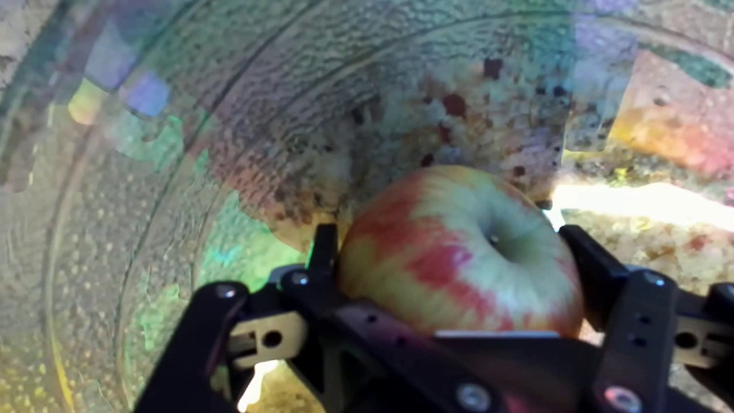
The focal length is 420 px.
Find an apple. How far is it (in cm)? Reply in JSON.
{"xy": [455, 254], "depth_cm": 11.2}
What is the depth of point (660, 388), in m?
0.072
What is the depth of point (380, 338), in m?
0.086
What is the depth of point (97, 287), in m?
0.127
